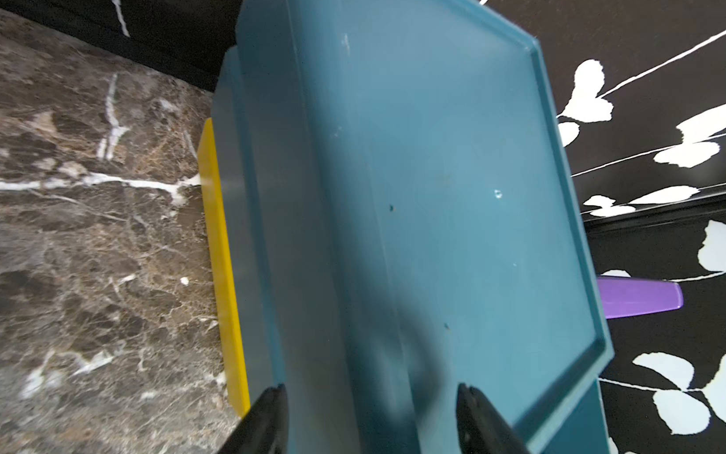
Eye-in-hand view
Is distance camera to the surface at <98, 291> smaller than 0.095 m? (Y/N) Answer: N.
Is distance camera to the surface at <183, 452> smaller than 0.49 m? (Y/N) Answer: Y.
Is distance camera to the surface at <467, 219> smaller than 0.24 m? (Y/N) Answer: Y.
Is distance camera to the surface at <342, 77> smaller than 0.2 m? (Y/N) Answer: Y.
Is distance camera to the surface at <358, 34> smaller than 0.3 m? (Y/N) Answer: Y.
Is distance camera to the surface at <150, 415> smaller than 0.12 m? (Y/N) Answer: N.
